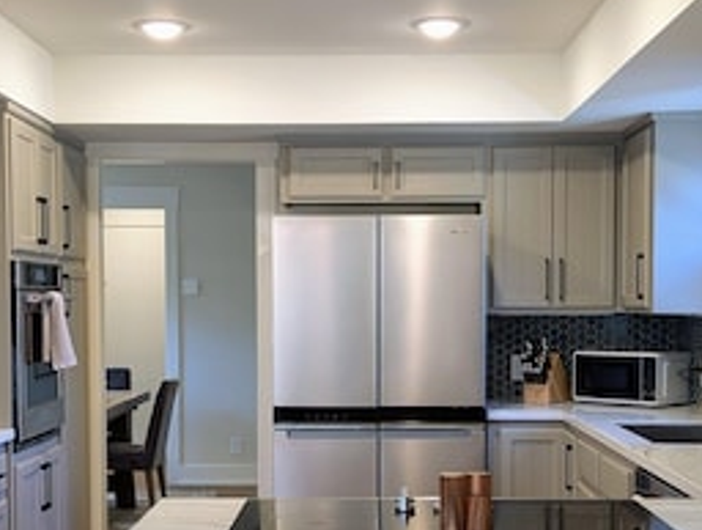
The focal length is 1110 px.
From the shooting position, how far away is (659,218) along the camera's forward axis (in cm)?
456

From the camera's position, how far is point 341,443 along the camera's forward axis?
469cm

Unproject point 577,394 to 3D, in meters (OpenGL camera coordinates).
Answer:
(1.03, -0.59, -5.01)

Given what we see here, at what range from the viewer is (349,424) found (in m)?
4.72

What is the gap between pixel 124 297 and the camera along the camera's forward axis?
8.19 metres

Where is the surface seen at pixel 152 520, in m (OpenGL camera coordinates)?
(-0.44, -0.57, -2.43)

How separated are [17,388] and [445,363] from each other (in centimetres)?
175

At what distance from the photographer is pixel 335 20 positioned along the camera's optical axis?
4168 mm

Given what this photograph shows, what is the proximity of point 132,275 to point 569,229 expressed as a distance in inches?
158

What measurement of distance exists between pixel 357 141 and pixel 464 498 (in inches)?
120

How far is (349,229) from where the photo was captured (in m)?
4.78

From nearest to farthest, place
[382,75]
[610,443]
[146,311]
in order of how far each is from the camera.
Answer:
1. [610,443]
2. [382,75]
3. [146,311]

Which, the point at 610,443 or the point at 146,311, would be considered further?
the point at 146,311

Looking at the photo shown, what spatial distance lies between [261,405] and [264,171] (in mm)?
1074

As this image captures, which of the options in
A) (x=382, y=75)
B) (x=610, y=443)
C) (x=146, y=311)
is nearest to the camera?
(x=610, y=443)

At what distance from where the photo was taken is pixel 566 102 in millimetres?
4619

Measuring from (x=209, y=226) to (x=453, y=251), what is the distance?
3.60m

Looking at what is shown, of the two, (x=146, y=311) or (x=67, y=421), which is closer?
(x=67, y=421)

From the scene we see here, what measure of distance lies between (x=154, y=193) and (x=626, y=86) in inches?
187

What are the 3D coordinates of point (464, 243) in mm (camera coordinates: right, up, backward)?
(486, 87, -4766)

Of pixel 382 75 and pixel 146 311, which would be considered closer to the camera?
pixel 382 75

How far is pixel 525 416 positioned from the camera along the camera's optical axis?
471cm

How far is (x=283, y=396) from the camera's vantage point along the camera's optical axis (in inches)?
186
